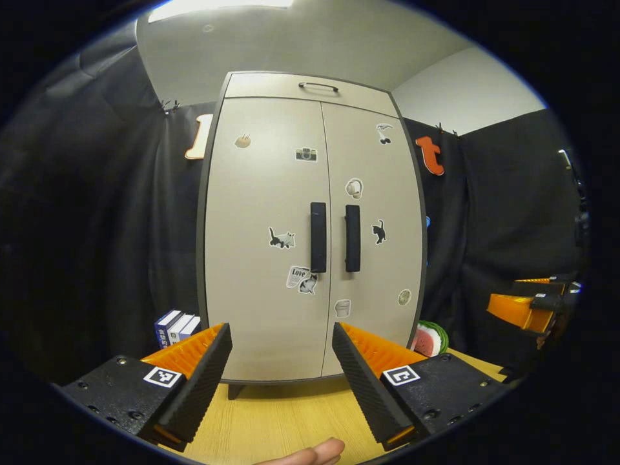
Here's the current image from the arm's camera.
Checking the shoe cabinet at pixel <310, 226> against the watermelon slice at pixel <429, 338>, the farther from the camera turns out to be the watermelon slice.
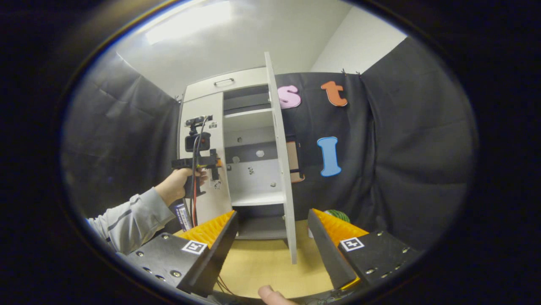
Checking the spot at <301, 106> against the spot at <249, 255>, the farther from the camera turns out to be the spot at <301, 106>.
